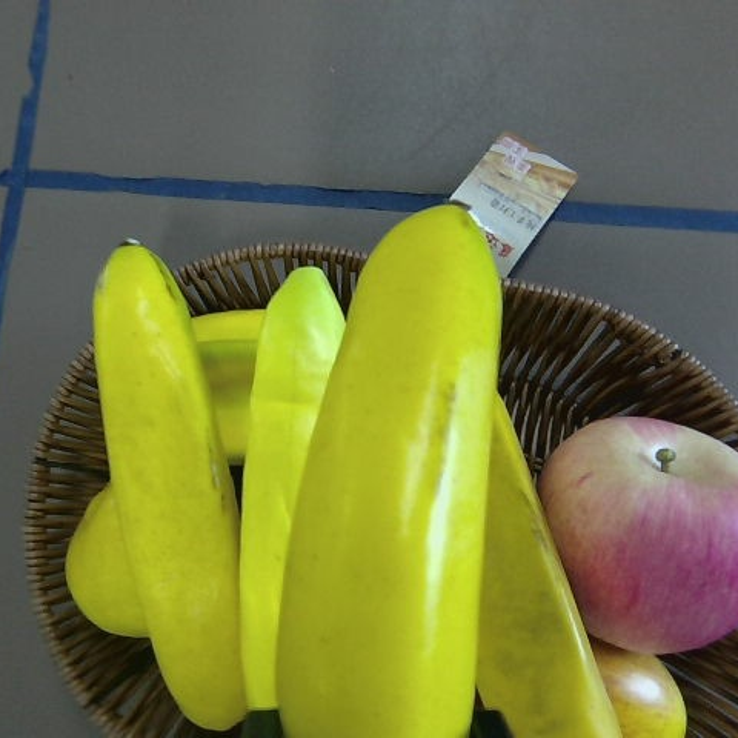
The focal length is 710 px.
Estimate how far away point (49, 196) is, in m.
0.41
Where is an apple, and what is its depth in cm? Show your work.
Location: (663, 532)
Edge pixels: (629, 419), (709, 641)
Span in pixels = sqrt((709 - 629)^2 + (641 - 419)^2) = 236 px
True span: about 8.3 cm
Distance = focal length * true span / span in pixels = 710 * 8.3 / 236 = 25.0 cm
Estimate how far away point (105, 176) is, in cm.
40.3
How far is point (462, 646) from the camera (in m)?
0.13
